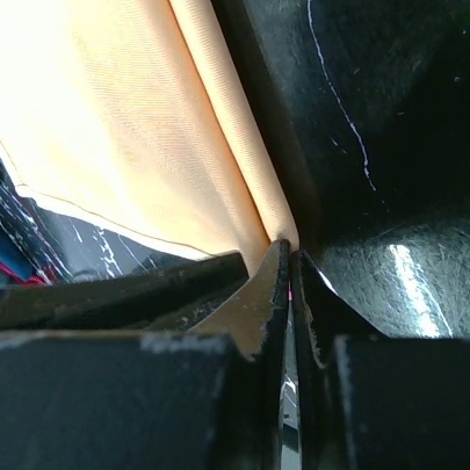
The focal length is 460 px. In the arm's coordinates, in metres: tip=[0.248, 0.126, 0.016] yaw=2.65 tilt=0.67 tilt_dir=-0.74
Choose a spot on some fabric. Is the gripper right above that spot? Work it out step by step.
Fabric: at (70, 23)
Where the gripper would land: (304, 241)
Error right in the image: about -0.096 m
Error up in the image: about 0.055 m
Image right, in the arm's axes = (cos(yaw), sin(yaw)) = (cos(2.65), sin(2.65)) = (-0.882, 0.472)
Image up, in the arm's axes = (-sin(yaw), cos(yaw)) = (-0.472, -0.882)
Move = error right * image right + error up * image up = -0.096 * (-0.882, 0.472) + 0.055 * (-0.472, -0.882) = (0.059, -0.094) m
Target = tip + move = (0.248, 0.126) + (0.059, -0.094) = (0.307, 0.032) m
Length of the move = sqrt(0.059^2 + (-0.094)^2) = 0.111 m
Lined up (within 0.02 m)? 0.111 >= 0.02, so no
